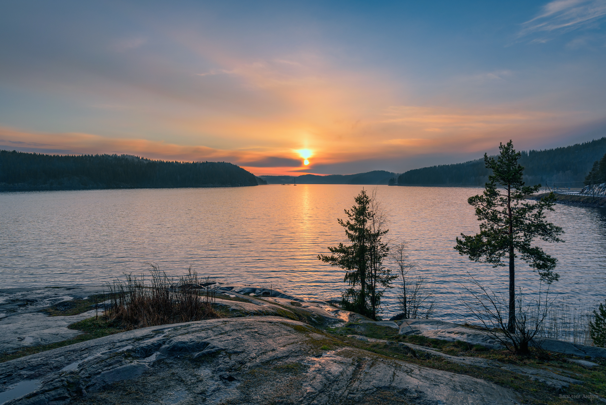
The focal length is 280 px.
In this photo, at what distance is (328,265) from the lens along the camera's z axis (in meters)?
34.2

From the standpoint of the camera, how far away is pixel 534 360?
8.35 metres

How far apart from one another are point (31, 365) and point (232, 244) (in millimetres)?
38643

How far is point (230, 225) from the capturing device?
61.6m

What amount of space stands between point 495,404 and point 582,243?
52367 millimetres

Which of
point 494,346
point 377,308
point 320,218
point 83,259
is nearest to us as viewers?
point 494,346

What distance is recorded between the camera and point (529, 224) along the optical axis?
1645 centimetres

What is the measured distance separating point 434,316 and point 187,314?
59.7ft

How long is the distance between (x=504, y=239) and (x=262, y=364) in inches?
662

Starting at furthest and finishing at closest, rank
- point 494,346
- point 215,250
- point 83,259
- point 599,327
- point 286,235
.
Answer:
point 286,235 → point 215,250 → point 83,259 → point 599,327 → point 494,346

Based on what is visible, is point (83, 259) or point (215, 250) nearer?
point (83, 259)

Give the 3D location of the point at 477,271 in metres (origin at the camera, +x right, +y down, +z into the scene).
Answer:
(19.31, 7.62, 30.88)

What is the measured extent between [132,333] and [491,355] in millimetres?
10786

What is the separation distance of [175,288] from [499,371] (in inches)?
491

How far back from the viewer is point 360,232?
2411 centimetres

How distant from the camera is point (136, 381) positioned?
5.17m

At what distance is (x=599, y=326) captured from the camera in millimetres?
13508

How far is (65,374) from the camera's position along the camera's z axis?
17.0 ft

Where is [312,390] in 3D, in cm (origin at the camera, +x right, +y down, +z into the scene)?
(17, 348, 518)

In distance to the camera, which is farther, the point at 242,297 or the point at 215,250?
the point at 215,250

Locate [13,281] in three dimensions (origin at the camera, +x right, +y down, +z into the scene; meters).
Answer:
(-25.51, 6.92, 24.64)

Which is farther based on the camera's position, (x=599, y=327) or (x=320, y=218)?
(x=320, y=218)

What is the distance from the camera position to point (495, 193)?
1762cm
